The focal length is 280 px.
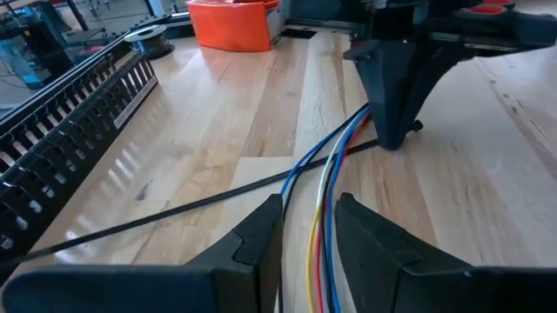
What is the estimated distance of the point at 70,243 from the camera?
19.3 centimetres

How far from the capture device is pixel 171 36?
51.0 centimetres

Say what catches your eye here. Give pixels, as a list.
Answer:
- thin black strand [176, 210]
- cables [324, 188]

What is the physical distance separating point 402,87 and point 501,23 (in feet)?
0.226

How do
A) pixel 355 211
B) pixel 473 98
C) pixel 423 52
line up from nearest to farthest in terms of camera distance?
pixel 355 211 → pixel 423 52 → pixel 473 98

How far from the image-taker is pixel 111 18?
3.837 m

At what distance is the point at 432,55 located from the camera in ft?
0.597

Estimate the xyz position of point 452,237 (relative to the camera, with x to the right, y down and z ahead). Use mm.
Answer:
(96, 44, 156)

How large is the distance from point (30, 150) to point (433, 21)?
291 millimetres

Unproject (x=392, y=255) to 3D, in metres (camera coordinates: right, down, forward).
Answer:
(0.025, 0.021, 0.062)

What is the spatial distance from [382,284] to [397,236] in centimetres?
1.2

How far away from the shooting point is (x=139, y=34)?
45.7 centimetres

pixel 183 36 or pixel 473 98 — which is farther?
pixel 183 36

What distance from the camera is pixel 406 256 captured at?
0.199ft

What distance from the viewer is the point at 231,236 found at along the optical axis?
0.071 metres

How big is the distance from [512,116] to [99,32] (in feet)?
14.567

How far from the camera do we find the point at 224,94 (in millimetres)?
323

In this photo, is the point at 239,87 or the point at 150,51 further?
the point at 150,51
